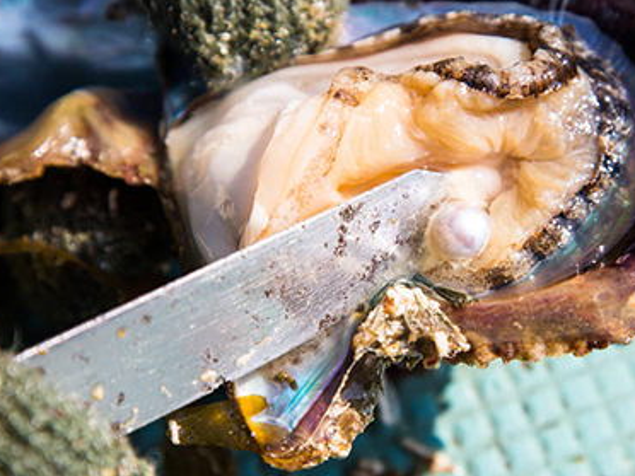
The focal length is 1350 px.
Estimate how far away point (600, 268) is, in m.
0.14
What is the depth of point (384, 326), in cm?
13.9
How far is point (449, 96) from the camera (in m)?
0.14
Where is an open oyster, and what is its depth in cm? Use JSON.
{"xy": [531, 154], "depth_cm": 14.5}
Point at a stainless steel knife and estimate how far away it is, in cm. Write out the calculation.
Pixel: (239, 307)
Edges: (62, 389), (444, 188)
Size in pixels = √((444 - 62)² + (389 - 188)²) = 432 px
Physical size ≈ 4.4 cm
Depth = focal length × physical size / size in pixels = 1350 × 4.4 / 432 = 13.8 cm
